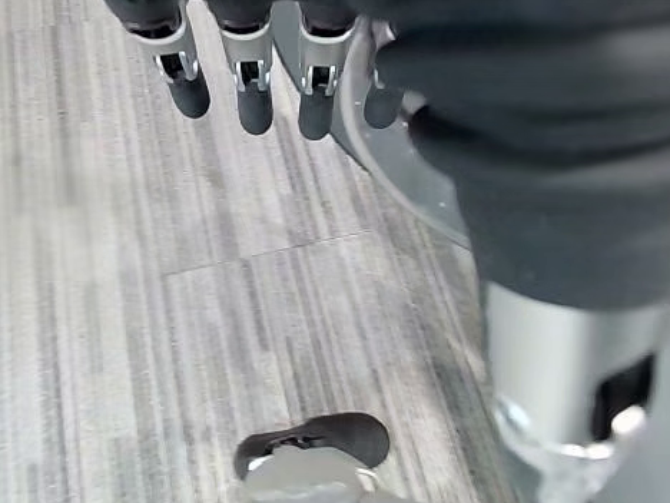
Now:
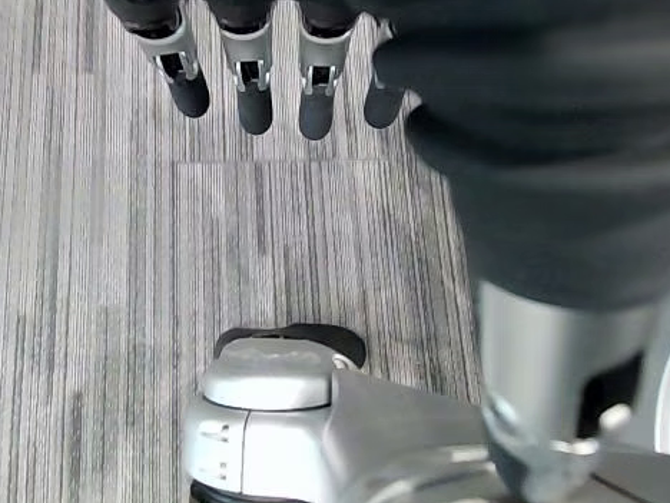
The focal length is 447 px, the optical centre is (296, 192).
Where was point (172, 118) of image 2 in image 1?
[156, 233]
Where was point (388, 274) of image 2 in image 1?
[394, 347]
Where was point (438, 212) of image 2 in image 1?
[429, 275]
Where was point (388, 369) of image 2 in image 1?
[416, 448]
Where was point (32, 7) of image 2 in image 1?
[10, 155]
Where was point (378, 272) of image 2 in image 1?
[384, 347]
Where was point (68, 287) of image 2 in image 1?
[75, 425]
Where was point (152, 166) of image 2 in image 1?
[143, 284]
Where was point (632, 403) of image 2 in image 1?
on the gripper
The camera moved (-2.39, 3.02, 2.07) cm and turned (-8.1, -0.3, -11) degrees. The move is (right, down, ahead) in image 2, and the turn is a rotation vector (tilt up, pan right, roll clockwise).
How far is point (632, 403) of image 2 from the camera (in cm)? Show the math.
Match in image 1: it moves with the camera, so can't triangulate
Depth by eye ≈ 7.5 cm
